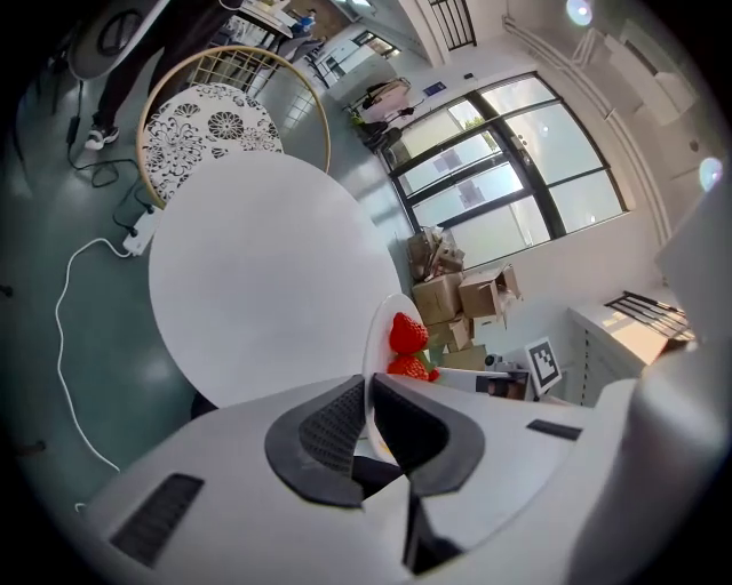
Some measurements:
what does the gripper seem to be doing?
Gripping the rim of a plate
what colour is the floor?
The floor is a dull green.
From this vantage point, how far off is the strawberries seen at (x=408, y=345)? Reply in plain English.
Estimated at 0.14 m.
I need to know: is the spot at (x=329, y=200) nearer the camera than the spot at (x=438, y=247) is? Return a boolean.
true
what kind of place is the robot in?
It's an indoor workspace with large windows and cardboard boxes piled by the wall.
